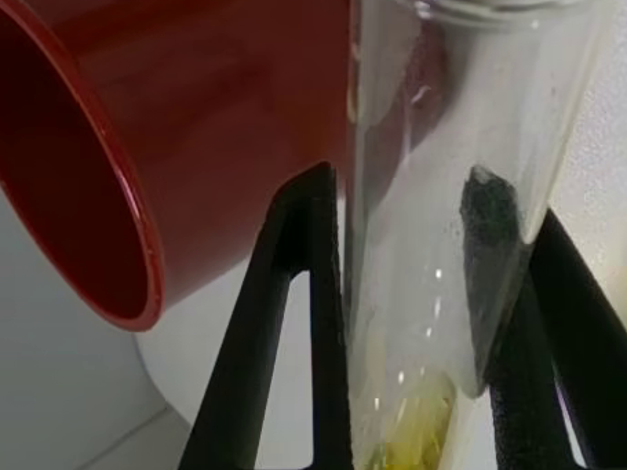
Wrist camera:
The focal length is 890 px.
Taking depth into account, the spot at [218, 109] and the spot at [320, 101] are 26mm apart.
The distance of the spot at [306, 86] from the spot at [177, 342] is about 316mm.
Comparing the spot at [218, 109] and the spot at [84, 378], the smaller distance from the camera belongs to the spot at [218, 109].
